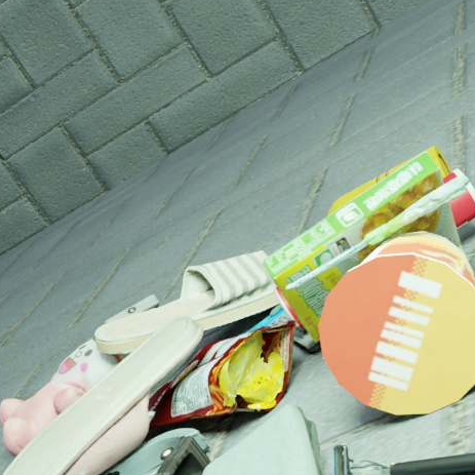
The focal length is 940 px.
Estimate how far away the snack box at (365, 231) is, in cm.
83.7
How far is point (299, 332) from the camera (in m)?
0.971
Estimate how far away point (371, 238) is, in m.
0.756
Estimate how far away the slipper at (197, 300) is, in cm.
108.2
